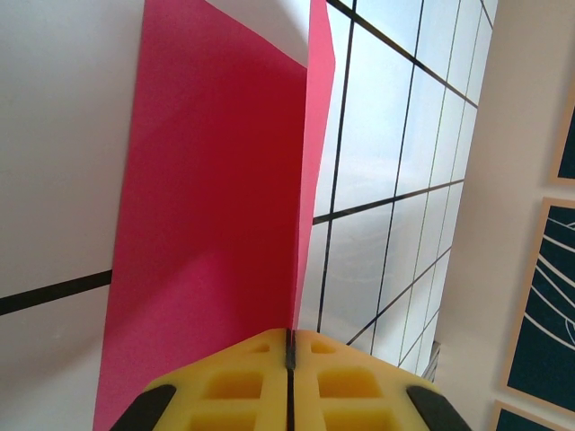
Operator: For this image, determine the depth of the surface at [497, 220]. Measure in m. Return JSON.
Robot: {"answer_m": 0.548}
Operator: Given 0.1 metres, is the surface at [282, 36] nearer the camera than that? Return JSON.
Robot: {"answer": false}
Operator: Tell me the distance from the viewpoint to the surface at [265, 132]. Measure in m. Return JSON.
Robot: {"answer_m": 0.135}
Operator: How far off is the surface at [503, 43] from whoever took this picture, in m? Return JSON.
Robot: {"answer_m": 0.509}
Operator: Say the depth of the surface at [517, 332]. Measure in m. Return JSON.
Robot: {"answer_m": 0.558}
Operator: Depth of the surface at [385, 340] from the viewer, in m? Return JSON.
Robot: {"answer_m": 0.333}
